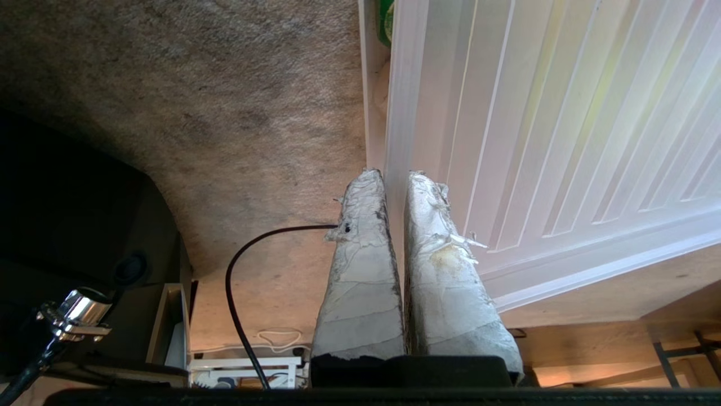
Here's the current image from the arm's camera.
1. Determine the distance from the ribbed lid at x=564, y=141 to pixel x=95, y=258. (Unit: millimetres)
352 mm
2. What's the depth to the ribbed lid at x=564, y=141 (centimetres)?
22.4 cm
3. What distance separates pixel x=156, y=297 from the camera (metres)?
0.414 m
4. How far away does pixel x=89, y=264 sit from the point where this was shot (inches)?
10.9 in
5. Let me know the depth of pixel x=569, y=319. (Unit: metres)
1.194 m
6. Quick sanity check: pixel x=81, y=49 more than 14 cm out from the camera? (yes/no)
yes
